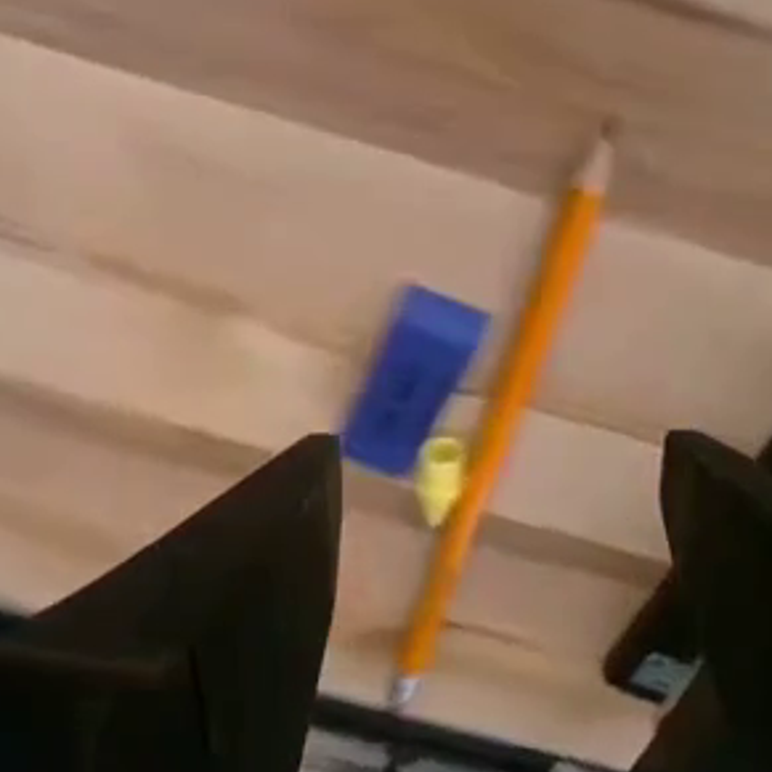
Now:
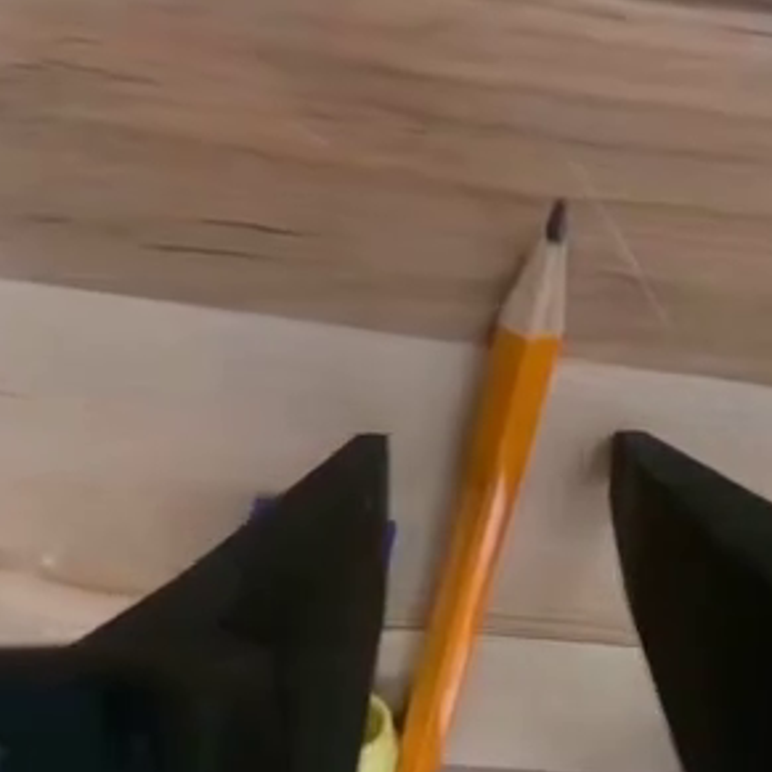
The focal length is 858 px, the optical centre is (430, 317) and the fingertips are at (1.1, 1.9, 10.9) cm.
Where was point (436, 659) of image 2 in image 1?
[495, 420]
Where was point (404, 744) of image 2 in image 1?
[469, 479]
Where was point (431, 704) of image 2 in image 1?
[488, 454]
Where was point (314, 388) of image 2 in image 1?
[450, 219]
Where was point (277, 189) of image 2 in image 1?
[454, 90]
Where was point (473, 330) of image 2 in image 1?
[550, 189]
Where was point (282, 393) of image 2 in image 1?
[432, 218]
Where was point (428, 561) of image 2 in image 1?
[499, 348]
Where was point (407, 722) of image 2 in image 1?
[473, 466]
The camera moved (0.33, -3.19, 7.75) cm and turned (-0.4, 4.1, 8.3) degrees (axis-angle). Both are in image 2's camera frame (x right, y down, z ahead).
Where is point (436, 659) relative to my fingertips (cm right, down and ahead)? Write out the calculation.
Same point in image 1: (495, 420)
Lens distortion: small
Corrected for the turn = (495, 420) rotated by (0.4, -4.1, -8.3) degrees = (447, 408)
Disparity in y = 408 - 659 = -251 px
Pixels from centre = 408 - 317 = 91 px
Depth = (focal length * move down - pixels from centre * move ahead) / disparity = (858 * (-3.19) - 91 * 7.75) / (-251) = (-2737.02 - 705.25) / (-251) = -3442.27 / (-251) = 13.7 cm
Right of the camera = (x - centre x) * depth / focal length = (436 - 430) * 13.7 / 858 = 0.1 cm
Down from the camera = (y - centre y) * depth / focal length = (659 - 317) * 13.7 / 858 = 5.5 cm
From the fingertips = (right, down, depth) - fingertips = (0.1, 5.5, 13.7) - (1.1, 1.9, 10.9) = (-1.0, 3.6, 2.8) cm
Between the fingers? no
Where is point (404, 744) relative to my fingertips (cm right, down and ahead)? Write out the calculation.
Same point in image 1: (469, 479)
Lens distortion: small
Corrected for the turn = (469, 479) rotated by (0.4, -4.1, -8.3) degrees = (430, 470)
Disparity in y = 470 - 744 = -274 px
Pixels from centre = 470 - 317 = 153 px
Depth = (focal length * move down - pixels from centre * move ahead) / disparity = (858 * (-3.19) - 153 * 7.75) / (-274) = (-2737.02 - 1185.75) / (-274) = -3922.77 / (-274) = 14.3 cm
Right of the camera = (x - centre x) * depth / focal length = (404 - 430) * 14.3 / 858 = -0.4 cm
Down from the camera = (y - centre y) * depth / focal length = (744 - 317) * 14.3 / 858 = 7.1 cm
From the fingertips = (right, down, depth) - fingertips = (-0.4, 7.1, 14.3) - (1.1, 1.9, 10.9) = (-1.5, 5.2, 3.4) cm
Between the fingers? no
